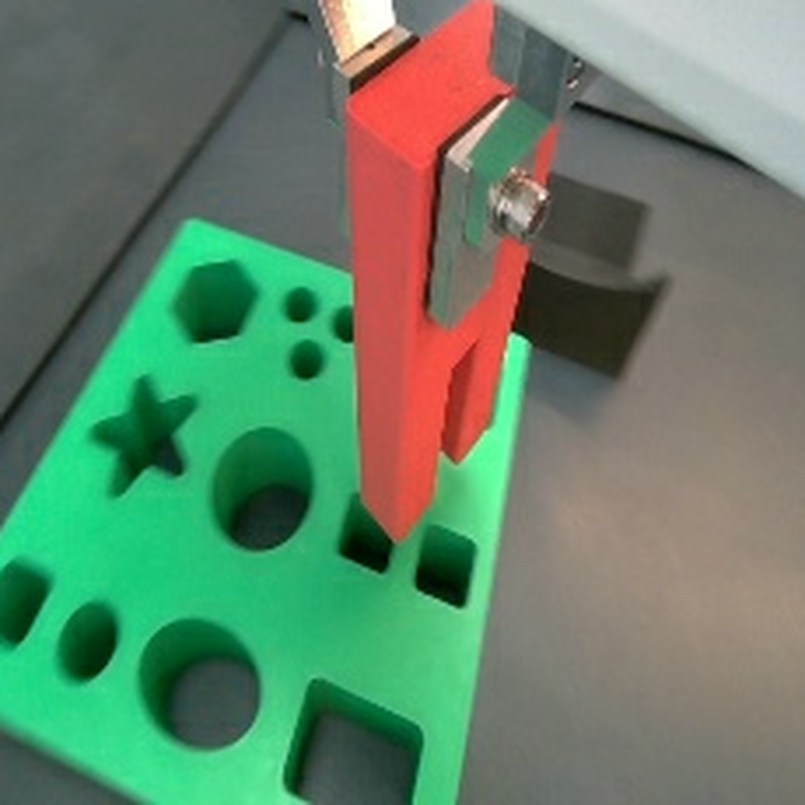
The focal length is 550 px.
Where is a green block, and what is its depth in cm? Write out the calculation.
Pixel: (197, 502)
Edges: (44, 461), (482, 628)
Apparent size = sqrt((482 - 44)^2 + (628 - 461)^2) = 469 px
Physical size: about 22.7 cm
Depth = focal length * physical size / apparent size = 550 * 22.7 / 469 = 26.6 cm
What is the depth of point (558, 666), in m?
0.290
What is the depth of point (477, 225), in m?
0.112
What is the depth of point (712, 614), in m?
0.305
